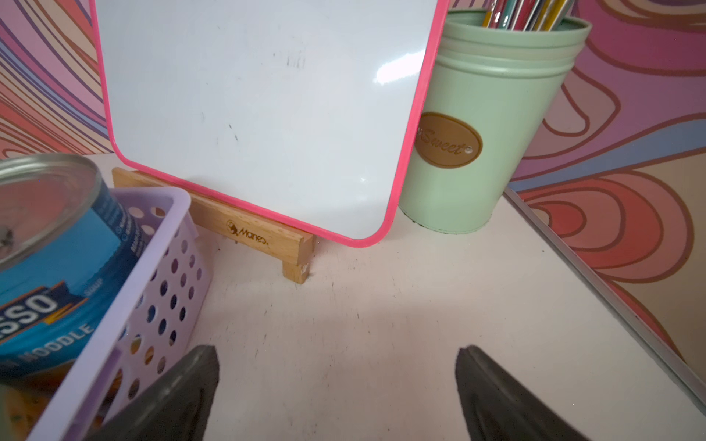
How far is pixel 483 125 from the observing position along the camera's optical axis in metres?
0.187

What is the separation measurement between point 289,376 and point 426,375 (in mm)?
90

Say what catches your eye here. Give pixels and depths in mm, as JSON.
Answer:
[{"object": "larger blue-label can", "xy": [57, 260], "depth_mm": 98}, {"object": "basket wall", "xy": [167, 289], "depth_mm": 146}]

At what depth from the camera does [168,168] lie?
220mm

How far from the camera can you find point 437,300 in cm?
20.1

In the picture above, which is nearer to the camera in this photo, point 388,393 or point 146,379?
point 146,379

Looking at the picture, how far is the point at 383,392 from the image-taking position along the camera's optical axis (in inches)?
6.16

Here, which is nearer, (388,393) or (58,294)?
(58,294)

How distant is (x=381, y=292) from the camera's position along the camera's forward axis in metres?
0.204

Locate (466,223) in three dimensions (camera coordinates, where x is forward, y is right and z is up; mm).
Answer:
(246, 125, -4)

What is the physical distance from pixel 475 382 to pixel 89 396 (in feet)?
0.461

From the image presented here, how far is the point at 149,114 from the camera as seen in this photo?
0.699 ft

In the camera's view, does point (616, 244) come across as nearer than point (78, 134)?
Yes

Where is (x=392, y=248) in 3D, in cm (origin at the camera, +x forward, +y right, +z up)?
(23.7, 4.9, -2.6)

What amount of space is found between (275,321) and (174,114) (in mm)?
177

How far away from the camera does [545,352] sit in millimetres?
174

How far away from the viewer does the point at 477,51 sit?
16.3cm

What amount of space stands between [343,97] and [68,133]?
1.509 feet
